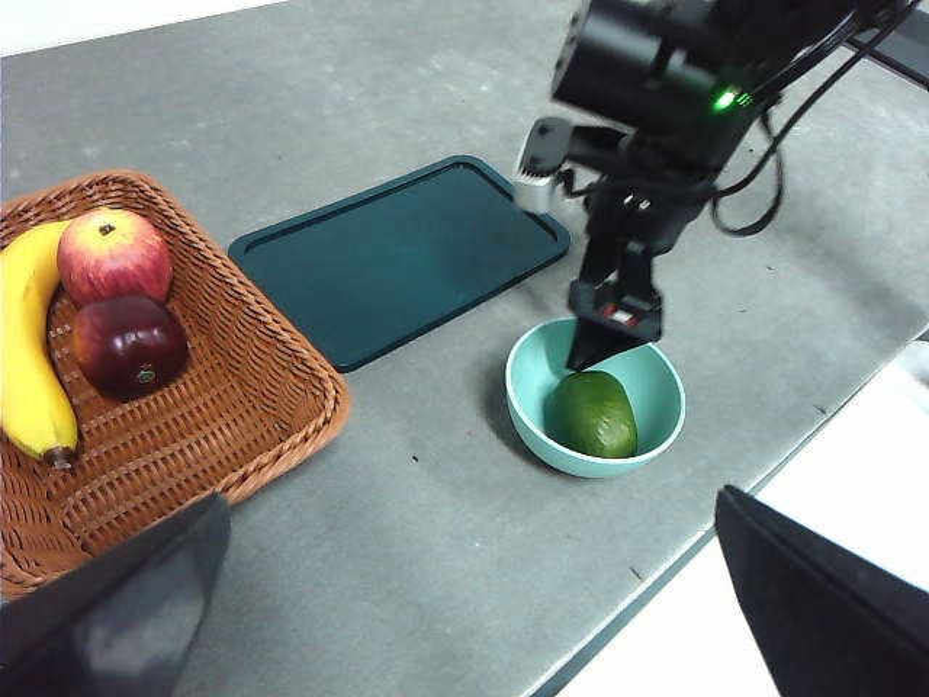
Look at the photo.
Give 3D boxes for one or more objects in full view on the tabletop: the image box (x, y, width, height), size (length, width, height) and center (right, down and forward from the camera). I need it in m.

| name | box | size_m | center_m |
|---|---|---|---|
| turquoise bowl | [505, 318, 180, 160] | [0.120, 0.105, 0.049] | [0.083, 0.044, 0.455] |

